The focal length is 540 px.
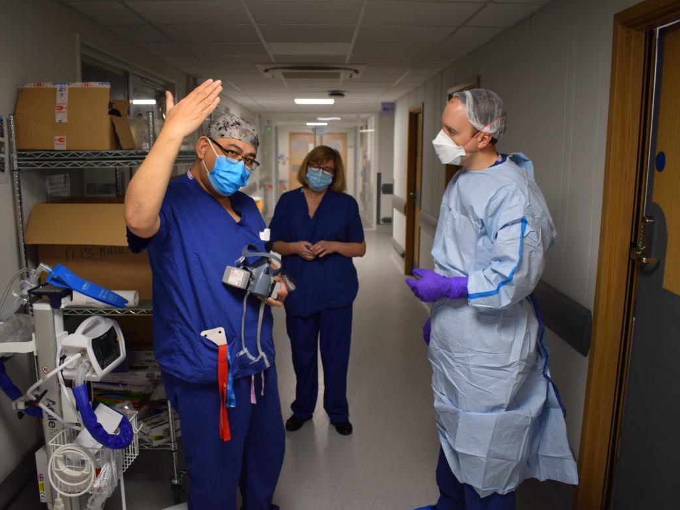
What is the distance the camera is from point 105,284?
2231 mm

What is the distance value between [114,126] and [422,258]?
427 centimetres

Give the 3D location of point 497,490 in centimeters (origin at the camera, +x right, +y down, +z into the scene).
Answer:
(51, 77, 177)

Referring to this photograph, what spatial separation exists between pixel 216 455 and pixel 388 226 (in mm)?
8610

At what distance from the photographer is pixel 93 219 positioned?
2.17 meters

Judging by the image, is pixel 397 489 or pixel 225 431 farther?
pixel 397 489

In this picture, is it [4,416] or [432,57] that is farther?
[432,57]

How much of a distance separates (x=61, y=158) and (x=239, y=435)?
1362mm

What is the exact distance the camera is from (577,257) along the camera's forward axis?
7.41 ft

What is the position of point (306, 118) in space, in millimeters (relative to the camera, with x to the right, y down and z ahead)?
(-651, -2665, 10593)

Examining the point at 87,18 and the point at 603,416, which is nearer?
the point at 603,416

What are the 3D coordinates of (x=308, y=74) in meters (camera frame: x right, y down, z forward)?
(-0.27, -1.56, 4.70)

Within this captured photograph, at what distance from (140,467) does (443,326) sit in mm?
1613

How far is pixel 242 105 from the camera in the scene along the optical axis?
803 cm

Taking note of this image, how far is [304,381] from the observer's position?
2764 millimetres

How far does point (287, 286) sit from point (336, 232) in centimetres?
88

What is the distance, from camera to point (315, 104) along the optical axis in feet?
25.9

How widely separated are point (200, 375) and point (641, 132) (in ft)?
5.58

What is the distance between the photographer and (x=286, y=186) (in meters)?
12.8

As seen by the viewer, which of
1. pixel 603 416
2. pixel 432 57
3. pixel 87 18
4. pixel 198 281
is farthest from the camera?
pixel 432 57

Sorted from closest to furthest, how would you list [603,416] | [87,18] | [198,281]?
1. [198,281]
2. [603,416]
3. [87,18]

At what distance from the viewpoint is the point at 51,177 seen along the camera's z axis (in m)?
2.51

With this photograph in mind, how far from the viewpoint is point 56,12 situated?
103 inches
